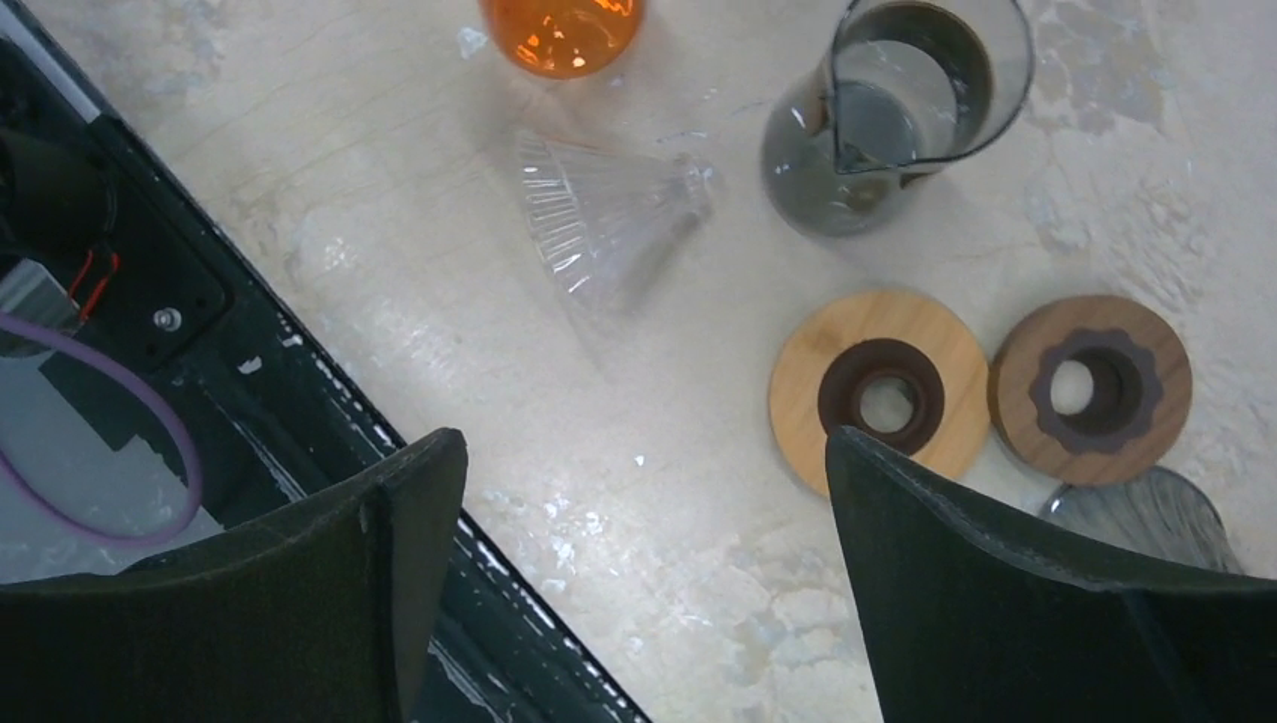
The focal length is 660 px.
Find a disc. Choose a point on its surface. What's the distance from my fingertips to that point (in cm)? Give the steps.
Where the fingertips would meet: pixel (643, 439), depth ≈ 15.0 cm
Disc: pixel (884, 335), depth ≈ 35.2 cm
Ahead = object depth - fingertip depth = 35.2 - 15.0 = 20.2 cm
Right of the fingertips ≈ 12.8 cm
Down from the fingertips ≈ -3.5 cm
Total distance = √(ahead² + right² + down²) = √(20.2² + 12.8² + (-3.5)²) = 24.2 cm
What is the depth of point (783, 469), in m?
0.371
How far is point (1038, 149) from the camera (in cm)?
35.5
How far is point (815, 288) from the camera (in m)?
0.364
